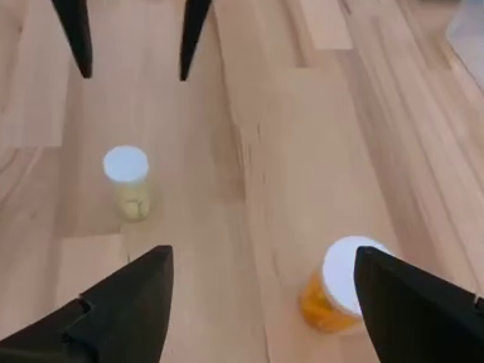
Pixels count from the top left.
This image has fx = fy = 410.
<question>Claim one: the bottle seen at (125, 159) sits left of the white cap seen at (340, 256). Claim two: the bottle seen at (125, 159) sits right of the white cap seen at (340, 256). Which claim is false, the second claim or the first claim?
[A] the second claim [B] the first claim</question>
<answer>[A] the second claim</answer>
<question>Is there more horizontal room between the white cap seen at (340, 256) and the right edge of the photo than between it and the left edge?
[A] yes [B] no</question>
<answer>[B] no</answer>
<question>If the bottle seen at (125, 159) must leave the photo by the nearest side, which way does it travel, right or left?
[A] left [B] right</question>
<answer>[A] left</answer>
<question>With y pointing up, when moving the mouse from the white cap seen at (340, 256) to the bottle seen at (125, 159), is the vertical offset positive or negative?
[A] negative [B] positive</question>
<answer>[B] positive</answer>
